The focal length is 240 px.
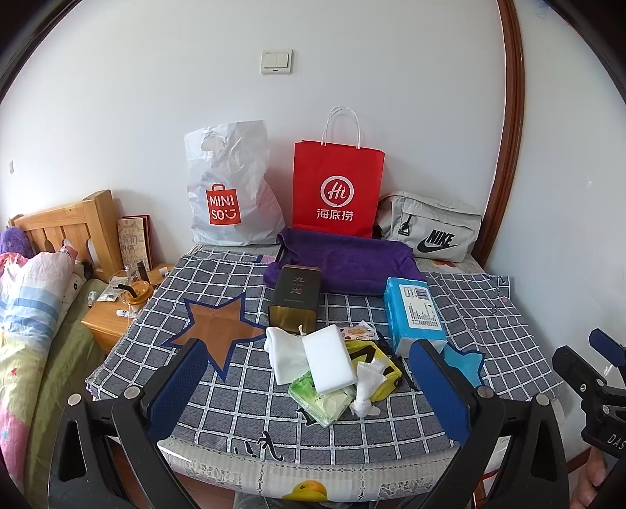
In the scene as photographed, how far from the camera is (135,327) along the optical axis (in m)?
0.352

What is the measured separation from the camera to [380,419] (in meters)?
0.280

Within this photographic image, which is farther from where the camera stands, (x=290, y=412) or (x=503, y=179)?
(x=503, y=179)

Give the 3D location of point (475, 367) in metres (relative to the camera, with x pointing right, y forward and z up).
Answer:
(0.303, 0.338, -0.173)

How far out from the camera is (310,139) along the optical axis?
0.621m

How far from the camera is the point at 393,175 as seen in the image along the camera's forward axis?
0.676 meters

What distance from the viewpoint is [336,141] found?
620 millimetres

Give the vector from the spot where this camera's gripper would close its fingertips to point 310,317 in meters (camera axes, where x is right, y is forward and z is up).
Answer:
(0.003, 0.248, -0.037)

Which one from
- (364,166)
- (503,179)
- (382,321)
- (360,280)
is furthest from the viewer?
(503,179)

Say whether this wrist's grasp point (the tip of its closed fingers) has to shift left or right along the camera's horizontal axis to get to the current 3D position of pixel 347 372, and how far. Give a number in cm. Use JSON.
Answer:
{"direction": "right", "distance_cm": 4.6}

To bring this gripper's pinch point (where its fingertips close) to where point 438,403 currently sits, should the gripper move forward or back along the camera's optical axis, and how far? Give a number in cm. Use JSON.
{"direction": "back", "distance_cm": 5.5}

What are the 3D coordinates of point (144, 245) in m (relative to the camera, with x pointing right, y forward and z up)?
(-0.623, 0.750, 0.100)

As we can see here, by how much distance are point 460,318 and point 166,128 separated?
0.982m

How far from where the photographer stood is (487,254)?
0.750m

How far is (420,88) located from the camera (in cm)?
51.2

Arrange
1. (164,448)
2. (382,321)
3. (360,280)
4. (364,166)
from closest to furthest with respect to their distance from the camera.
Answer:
(164,448) → (382,321) → (360,280) → (364,166)

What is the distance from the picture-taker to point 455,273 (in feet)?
2.002

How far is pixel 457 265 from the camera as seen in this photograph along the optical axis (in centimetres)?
65.6

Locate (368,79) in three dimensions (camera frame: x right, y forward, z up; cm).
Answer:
(17.0, 51.3, 55.4)

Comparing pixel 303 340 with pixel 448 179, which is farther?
pixel 448 179

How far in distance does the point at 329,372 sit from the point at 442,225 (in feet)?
1.821

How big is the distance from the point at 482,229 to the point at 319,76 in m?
0.787

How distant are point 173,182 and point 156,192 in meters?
0.086

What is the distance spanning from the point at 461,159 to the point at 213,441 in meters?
0.952

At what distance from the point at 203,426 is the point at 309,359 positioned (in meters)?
0.173

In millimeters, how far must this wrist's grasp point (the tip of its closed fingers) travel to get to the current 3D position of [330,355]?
172

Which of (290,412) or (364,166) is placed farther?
(364,166)
